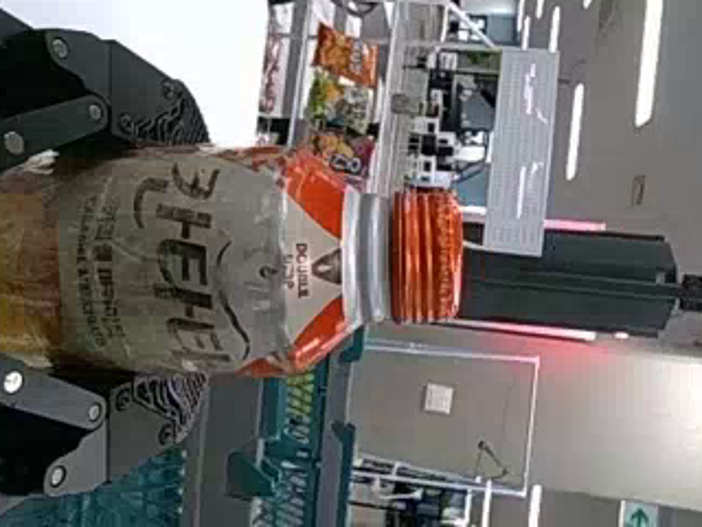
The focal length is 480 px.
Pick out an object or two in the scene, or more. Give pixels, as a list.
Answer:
- orange-capped bottle (170, 264)
- green sign (639, 517)

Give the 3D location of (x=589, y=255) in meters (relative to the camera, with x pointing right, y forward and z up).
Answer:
(0.790, 1.518, 0.026)

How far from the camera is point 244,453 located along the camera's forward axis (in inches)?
11.96

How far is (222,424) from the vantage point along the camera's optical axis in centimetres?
30.3

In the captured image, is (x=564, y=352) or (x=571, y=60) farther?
(x=571, y=60)

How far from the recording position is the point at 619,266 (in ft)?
4.84

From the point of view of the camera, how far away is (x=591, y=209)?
4.85 meters

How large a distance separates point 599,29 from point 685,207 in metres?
3.61

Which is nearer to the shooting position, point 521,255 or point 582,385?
point 521,255

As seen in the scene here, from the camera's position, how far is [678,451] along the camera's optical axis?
2.05 m

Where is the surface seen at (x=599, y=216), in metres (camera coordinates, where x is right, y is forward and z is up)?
(2.514, 4.608, 0.476)

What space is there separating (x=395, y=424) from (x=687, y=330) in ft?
6.44

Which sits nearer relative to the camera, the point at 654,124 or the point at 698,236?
the point at 698,236

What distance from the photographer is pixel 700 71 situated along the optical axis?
312.8 centimetres

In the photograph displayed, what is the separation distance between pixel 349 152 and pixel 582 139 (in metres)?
4.93

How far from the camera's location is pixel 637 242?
5.068 feet

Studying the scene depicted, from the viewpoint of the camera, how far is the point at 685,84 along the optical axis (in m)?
3.33

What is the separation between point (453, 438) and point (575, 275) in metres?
1.17
